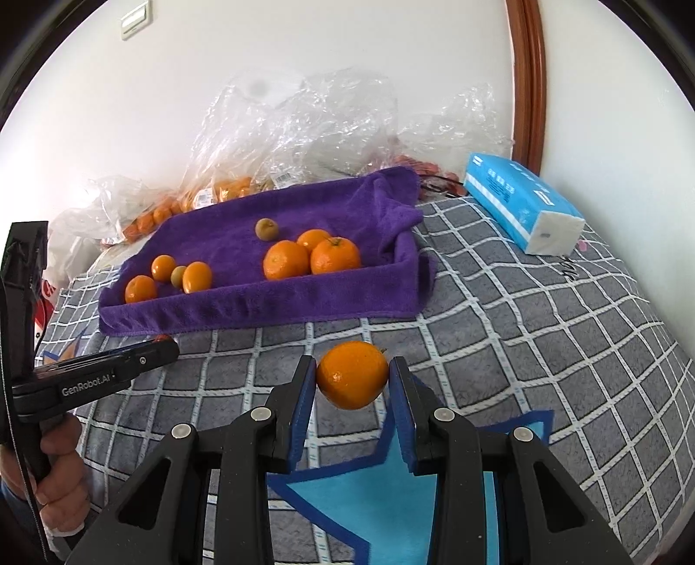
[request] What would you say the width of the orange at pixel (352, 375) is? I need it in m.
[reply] around 0.032m
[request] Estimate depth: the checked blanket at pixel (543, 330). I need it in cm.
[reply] around 16.6cm
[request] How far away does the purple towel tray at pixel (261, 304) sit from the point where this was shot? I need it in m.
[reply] around 0.195m
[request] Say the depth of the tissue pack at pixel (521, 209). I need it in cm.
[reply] around 22.2cm
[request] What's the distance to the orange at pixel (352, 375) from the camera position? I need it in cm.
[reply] around 10.9cm
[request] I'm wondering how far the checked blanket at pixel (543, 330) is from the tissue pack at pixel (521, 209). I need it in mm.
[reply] around 131mm
